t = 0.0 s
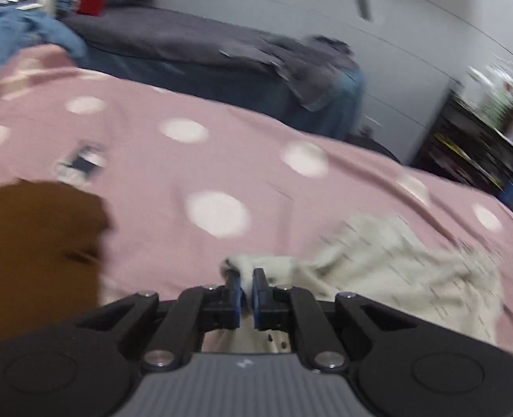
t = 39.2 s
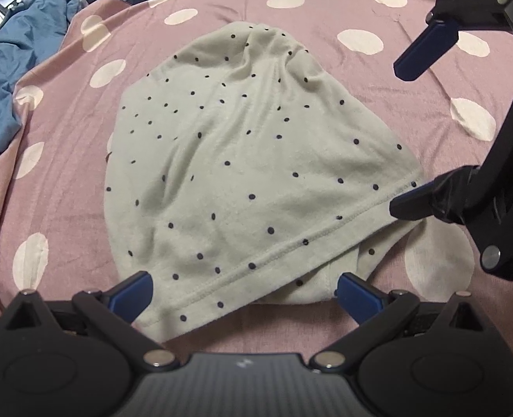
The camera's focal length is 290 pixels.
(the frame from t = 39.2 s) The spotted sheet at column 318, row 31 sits 35 centimetres from the camera.
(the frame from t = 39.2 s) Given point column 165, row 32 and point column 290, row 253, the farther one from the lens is point column 165, row 32.
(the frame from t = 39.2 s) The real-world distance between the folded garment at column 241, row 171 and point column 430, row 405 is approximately 16 centimetres.
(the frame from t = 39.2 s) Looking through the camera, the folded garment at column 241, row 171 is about 18 centimetres away.
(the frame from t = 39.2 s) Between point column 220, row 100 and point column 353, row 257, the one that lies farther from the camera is point column 220, row 100.
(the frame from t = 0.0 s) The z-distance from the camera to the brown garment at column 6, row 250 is 17 centimetres.
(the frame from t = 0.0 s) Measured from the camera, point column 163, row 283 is 24 centimetres away.
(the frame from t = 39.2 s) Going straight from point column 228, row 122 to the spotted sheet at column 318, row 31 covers 26 centimetres.
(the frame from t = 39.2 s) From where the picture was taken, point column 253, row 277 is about 16 centimetres away.
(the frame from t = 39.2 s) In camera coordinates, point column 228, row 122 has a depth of 20 centimetres.
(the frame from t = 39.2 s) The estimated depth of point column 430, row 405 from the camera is 4 centimetres.
